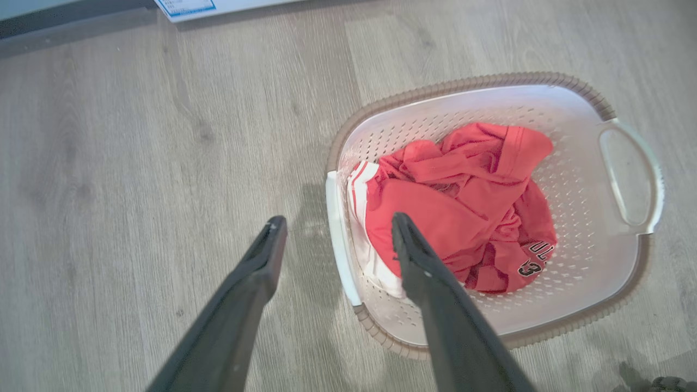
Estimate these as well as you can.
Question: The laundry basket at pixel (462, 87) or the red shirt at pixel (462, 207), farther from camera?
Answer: the red shirt

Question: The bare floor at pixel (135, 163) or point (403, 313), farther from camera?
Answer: the bare floor at pixel (135, 163)

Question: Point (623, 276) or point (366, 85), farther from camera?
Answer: point (366, 85)

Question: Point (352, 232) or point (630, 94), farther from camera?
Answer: point (630, 94)

